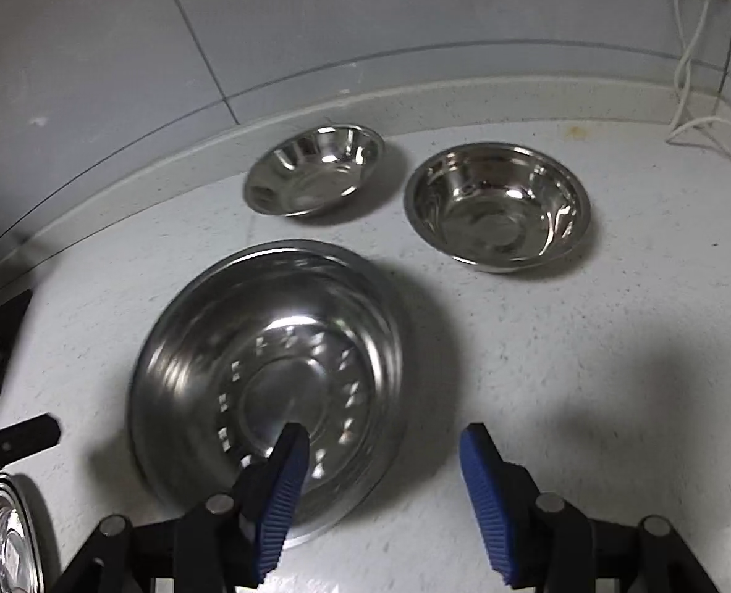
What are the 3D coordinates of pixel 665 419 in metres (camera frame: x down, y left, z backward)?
(0.069, -0.176, -0.162)

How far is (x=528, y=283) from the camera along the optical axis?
236 millimetres

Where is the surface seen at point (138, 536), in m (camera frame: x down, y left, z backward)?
(0.055, 0.055, -0.064)

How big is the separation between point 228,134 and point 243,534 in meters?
0.391

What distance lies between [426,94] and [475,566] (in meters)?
0.376

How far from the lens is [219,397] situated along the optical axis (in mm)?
234

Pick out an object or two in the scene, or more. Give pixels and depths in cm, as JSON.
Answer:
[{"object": "wide stainless basin", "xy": [267, 379], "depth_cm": 23.9}]

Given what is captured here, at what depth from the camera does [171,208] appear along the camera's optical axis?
39.8 cm

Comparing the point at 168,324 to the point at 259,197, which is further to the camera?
the point at 259,197

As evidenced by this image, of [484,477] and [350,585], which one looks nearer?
[484,477]

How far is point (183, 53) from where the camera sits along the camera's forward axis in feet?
0.929

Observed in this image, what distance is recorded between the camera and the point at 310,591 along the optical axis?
0.527 ft

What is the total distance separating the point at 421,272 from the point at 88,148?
42.6cm

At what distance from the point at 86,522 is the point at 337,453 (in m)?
0.239

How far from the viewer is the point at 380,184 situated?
32.3cm

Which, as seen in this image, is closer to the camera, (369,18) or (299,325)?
(299,325)

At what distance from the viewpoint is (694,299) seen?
196 millimetres

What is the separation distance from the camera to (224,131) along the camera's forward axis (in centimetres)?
36.4
